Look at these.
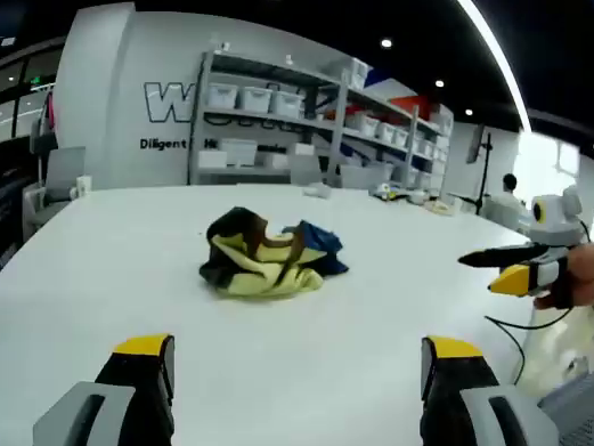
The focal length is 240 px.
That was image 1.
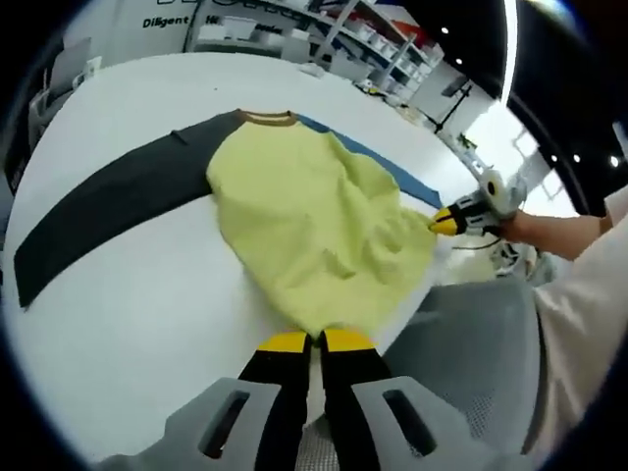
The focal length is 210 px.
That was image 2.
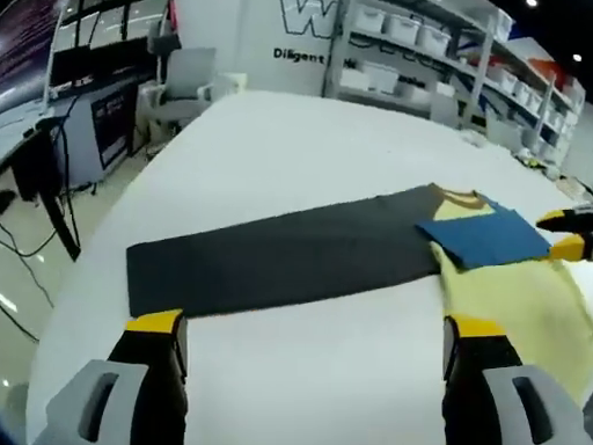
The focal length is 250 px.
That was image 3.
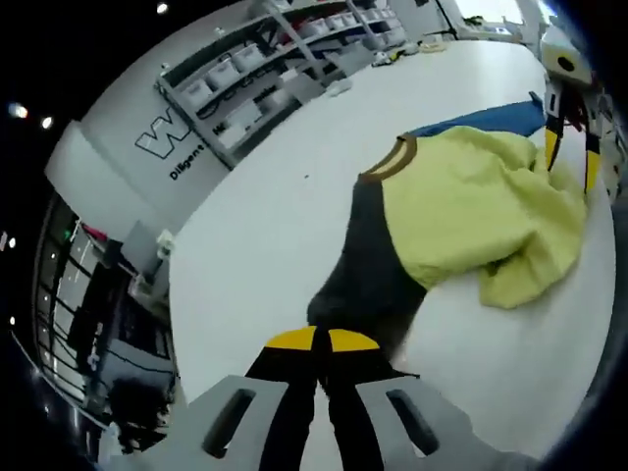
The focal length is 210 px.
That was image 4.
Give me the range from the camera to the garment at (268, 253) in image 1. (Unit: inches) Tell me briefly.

14.4 in or so.

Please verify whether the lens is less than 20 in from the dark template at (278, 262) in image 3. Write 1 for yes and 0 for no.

1

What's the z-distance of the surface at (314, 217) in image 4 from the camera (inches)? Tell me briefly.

About 13.6 in from the camera.

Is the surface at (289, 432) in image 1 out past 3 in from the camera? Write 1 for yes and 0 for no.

1

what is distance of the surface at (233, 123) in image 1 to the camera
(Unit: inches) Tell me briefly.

Around 102.3 in.

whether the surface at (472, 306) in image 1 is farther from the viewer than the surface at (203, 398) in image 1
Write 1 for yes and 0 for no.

1

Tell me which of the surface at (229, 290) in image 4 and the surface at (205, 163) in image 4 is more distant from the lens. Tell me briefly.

The surface at (205, 163) in image 4, by depth.

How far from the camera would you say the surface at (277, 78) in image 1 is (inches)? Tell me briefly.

That's 99.5 in.

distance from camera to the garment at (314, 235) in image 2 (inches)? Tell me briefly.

It's 8.8 in away.

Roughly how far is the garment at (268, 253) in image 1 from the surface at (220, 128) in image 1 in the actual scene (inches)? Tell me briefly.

It comes to 102.0 in.

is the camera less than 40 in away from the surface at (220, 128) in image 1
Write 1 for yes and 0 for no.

0

